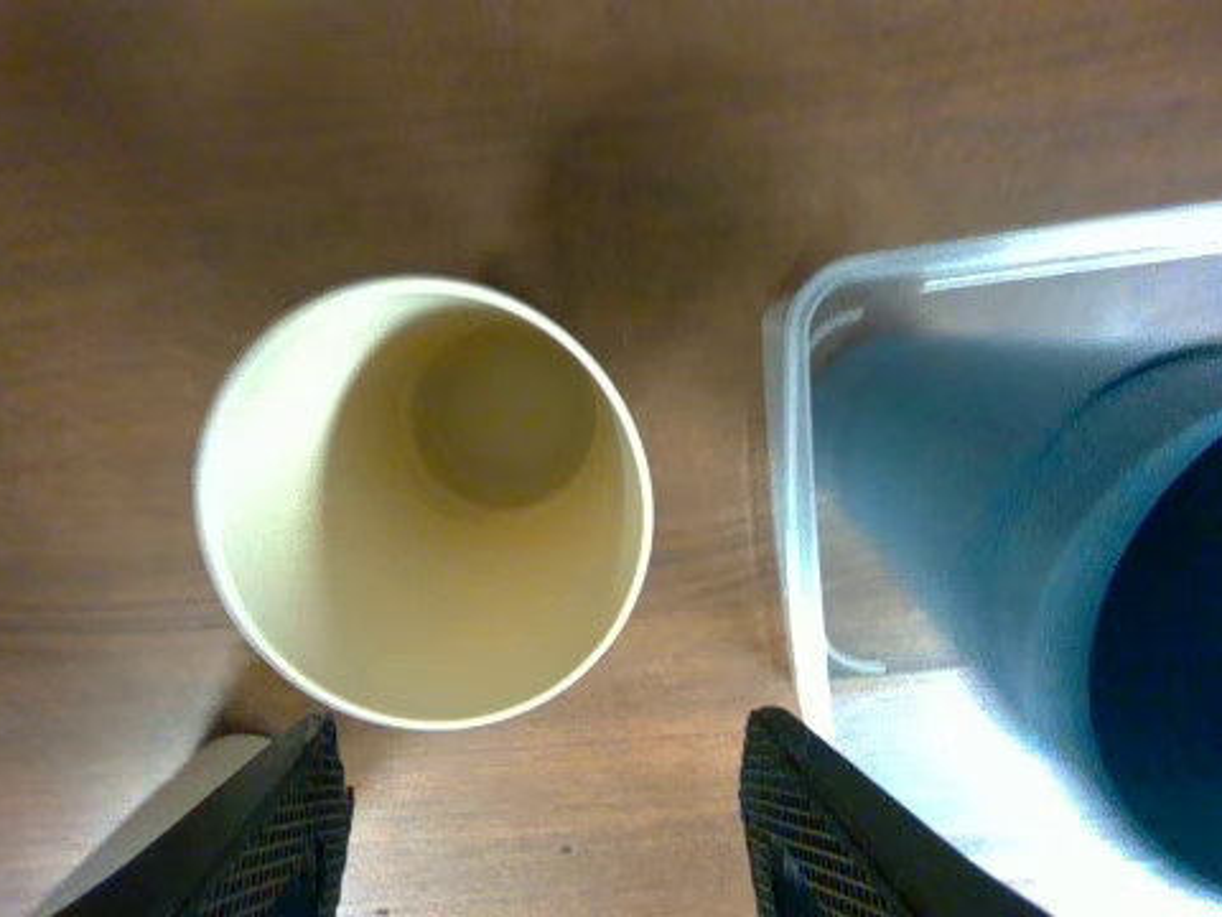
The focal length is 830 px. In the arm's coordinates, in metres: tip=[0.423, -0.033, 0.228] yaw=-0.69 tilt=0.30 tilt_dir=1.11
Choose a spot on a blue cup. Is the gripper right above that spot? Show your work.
Blue cup: pixel (1101, 495)
Where the gripper would land: (593, 454)
Error right in the image ≈ 0.083 m
Error up in the image ≈ 0.023 m (as if seen from straight overhead; perspective puts the point's pixel below the landing spot)
Image right, in the arm's axes = (cos(yaw), sin(yaw)) = (cos(-0.69), sin(-0.69)) = (0.771, -0.637)
Image up, in the arm's axes = (-sin(yaw), cos(yaw)) = (0.637, 0.771)
Move = error right · image right + error up · image up = 0.083 · (0.771, -0.637) + 0.023 · (0.637, 0.771) = (0.079, -0.035) m
Goal = tip + move = (0.423, -0.033) + (0.079, -0.035) = (0.502, -0.068) m
Distance to move = √(0.079² + (-0.035)²) = 0.086 m
Lined up (within 0.02 m)? 0.086 ≥ 0.02, so no
